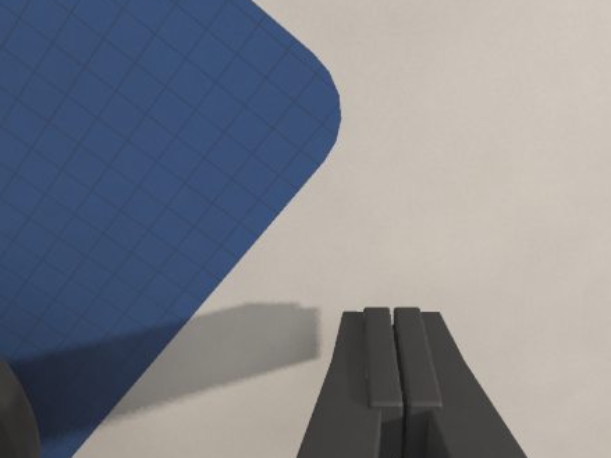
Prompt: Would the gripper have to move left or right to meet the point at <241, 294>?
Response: Left

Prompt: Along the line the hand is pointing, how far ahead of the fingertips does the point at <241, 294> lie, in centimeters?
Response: 1.8 cm

